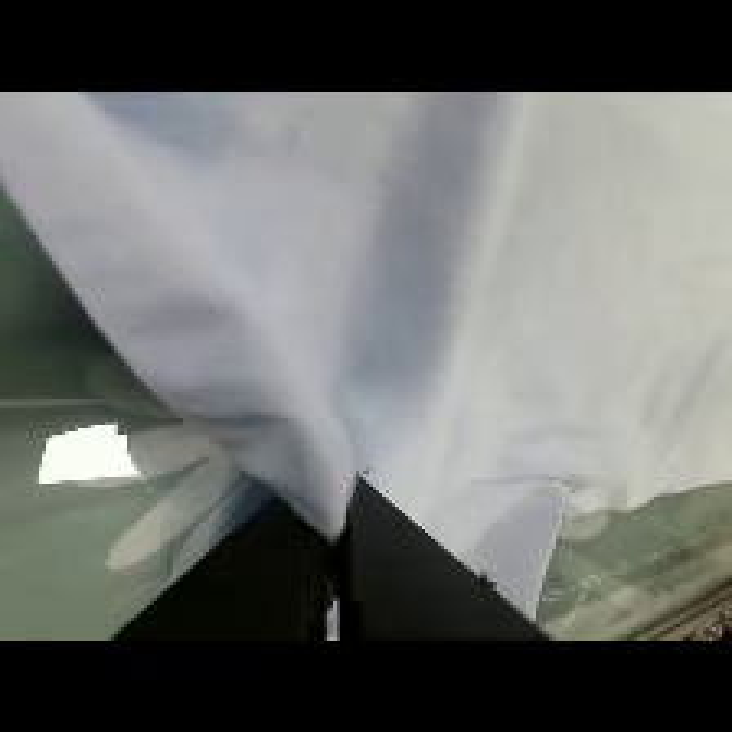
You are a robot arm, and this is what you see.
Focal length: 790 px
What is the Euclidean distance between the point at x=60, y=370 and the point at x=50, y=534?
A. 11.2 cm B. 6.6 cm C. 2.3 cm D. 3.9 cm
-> D
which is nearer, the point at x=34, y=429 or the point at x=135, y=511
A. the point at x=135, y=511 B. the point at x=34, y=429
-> B
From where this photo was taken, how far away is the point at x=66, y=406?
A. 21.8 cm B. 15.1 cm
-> B
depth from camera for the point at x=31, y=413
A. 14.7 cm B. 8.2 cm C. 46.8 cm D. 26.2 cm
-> A
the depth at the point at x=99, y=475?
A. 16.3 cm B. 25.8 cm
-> A
